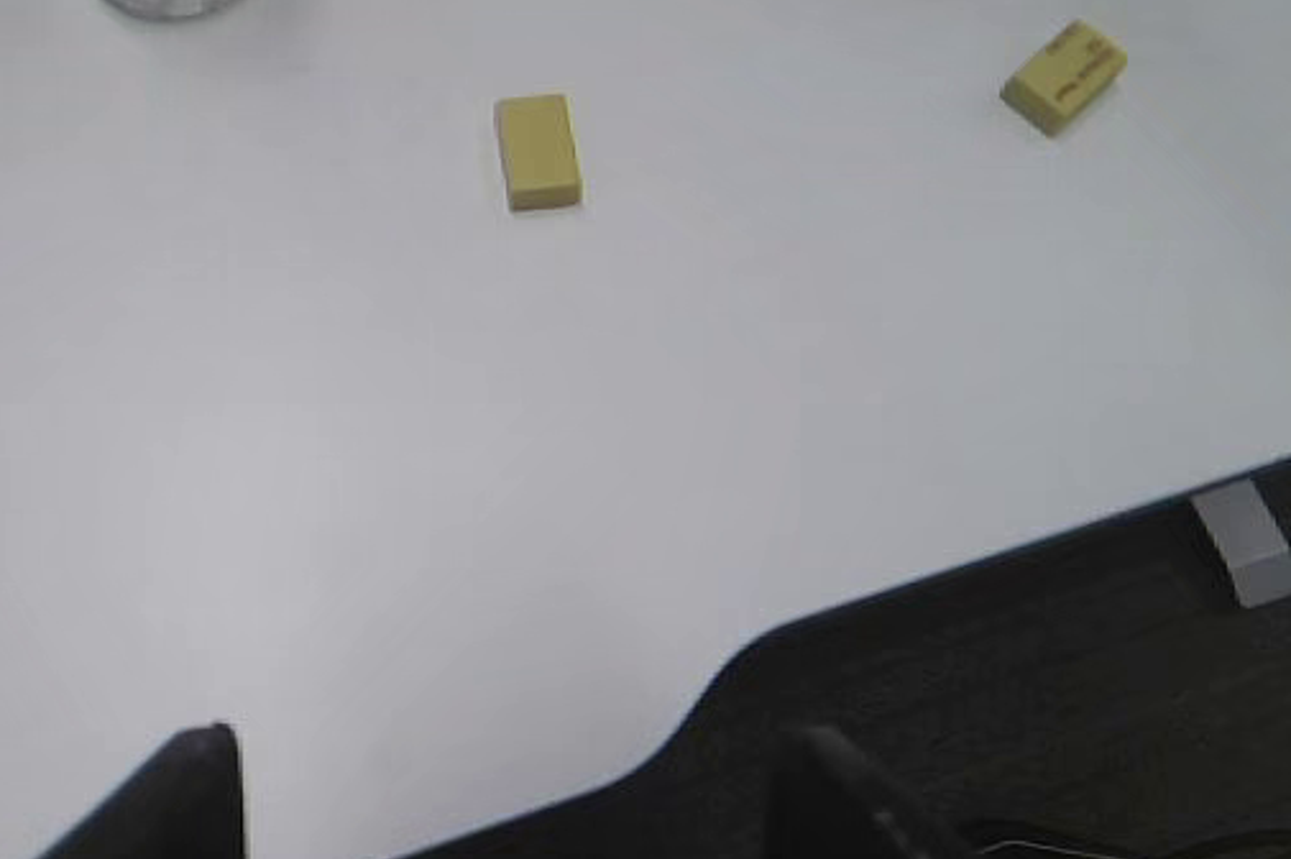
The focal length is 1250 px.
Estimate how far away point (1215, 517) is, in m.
1.088
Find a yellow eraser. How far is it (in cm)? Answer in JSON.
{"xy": [1062, 80], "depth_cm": 38.4}
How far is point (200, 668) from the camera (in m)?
0.327
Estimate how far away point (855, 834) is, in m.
0.095
